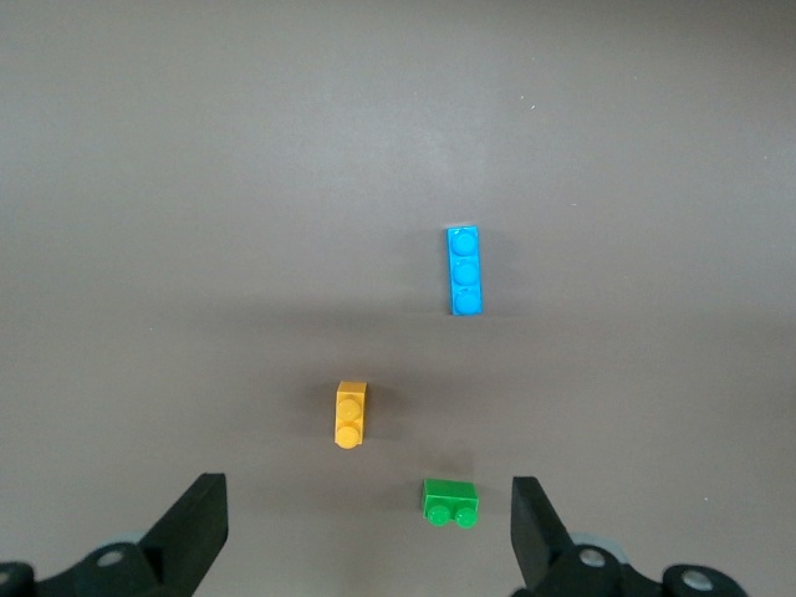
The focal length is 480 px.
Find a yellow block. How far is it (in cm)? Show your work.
Position in the image: (350, 416)
Edge pixels: (347, 448), (352, 382)
Apparent size = √((352 - 347)² + (448 - 382)²) = 66 px
Actual size ≈ 7.4 cm
Depth = focal length · actual size / apparent size = 480 · 7.4 / 66 = 53.8 cm
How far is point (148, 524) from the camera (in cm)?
60.4
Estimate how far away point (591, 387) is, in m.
0.583
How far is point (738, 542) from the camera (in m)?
0.625
